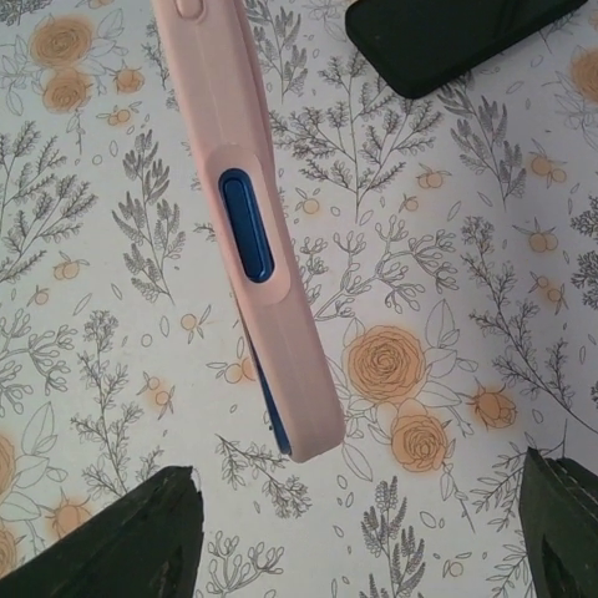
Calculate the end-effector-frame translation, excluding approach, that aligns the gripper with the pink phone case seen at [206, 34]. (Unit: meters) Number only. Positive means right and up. [-0.025, 0.074]
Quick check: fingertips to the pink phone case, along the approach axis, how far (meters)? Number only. 0.016
